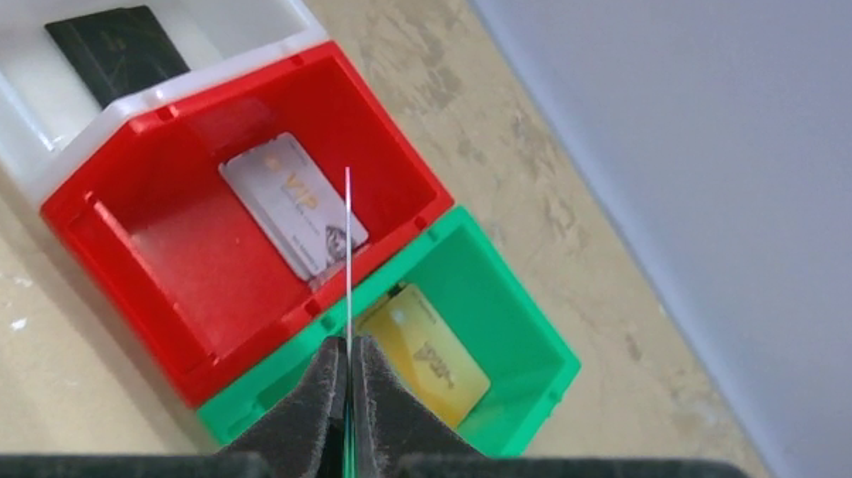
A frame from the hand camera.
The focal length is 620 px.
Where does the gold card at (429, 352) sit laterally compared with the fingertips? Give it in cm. 4.8 cm to the right
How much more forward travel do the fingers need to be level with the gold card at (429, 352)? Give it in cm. approx. 12.8 cm
